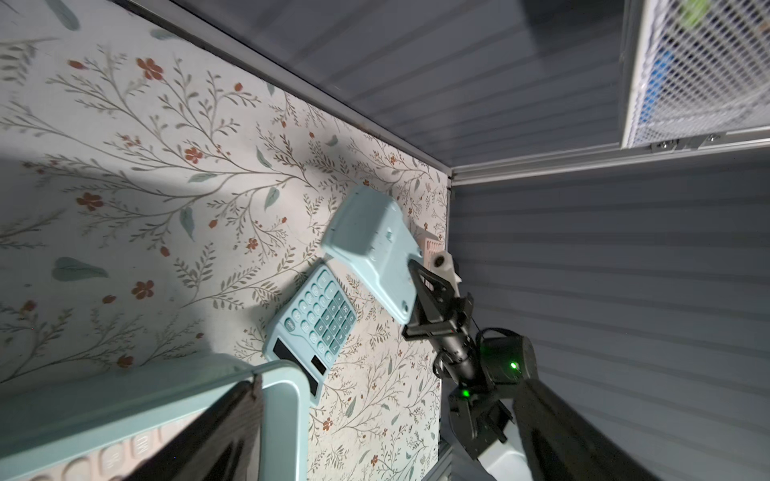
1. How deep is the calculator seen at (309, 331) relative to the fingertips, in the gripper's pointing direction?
8.3 in
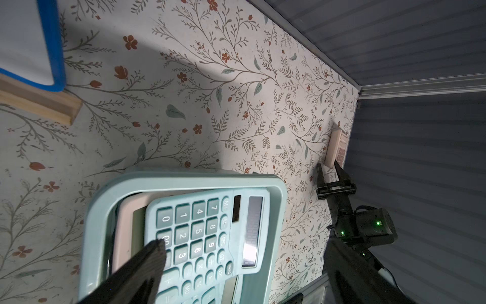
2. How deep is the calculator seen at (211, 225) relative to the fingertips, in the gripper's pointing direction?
2.9 in
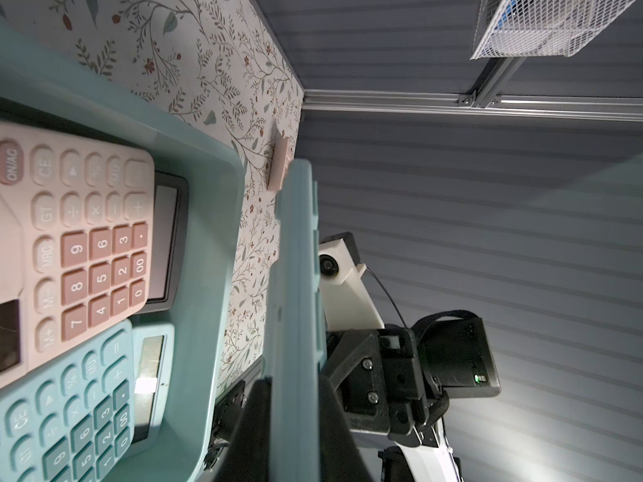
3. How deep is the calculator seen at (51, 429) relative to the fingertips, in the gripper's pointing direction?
1.3 in
